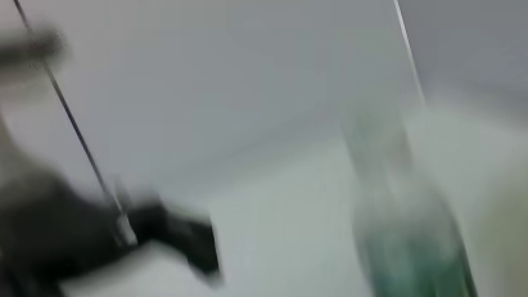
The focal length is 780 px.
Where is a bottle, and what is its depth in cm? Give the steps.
Position in the image: (418, 268)
Edge pixels: (356, 251), (456, 224)
Size in the image = sqrt((456 - 356)^2 + (251 - 224)^2) = 104 px
Physical size: about 5.9 cm
Distance = focal length * physical size / size in the image = 780 * 5.9 / 104 = 44.2 cm
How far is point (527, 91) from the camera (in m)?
0.809
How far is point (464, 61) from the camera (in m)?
0.882
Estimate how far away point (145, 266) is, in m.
0.765
